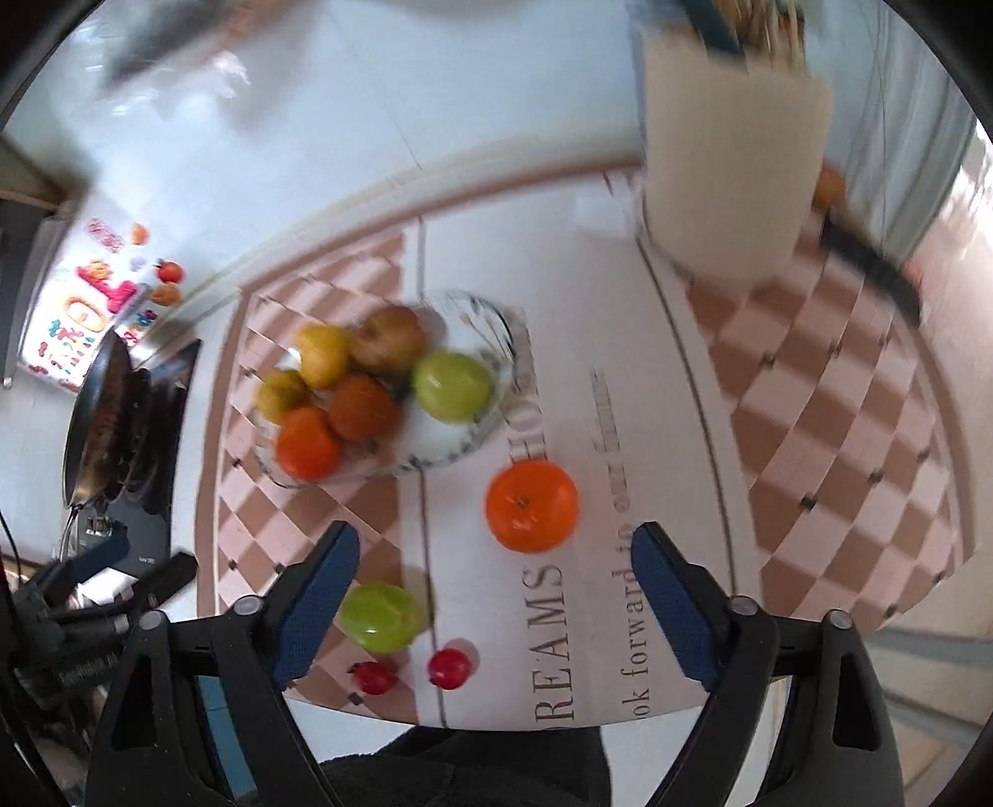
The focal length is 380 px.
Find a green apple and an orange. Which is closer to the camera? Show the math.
Green apple: pixel (453, 385), depth ≈ 25.8 cm
Orange: pixel (532, 500), depth ≈ 22.9 cm
Depths: 22.9 < 25.8
Closer: orange
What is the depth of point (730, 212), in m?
0.213
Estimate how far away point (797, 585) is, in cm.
19.6
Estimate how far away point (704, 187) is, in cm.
21.0
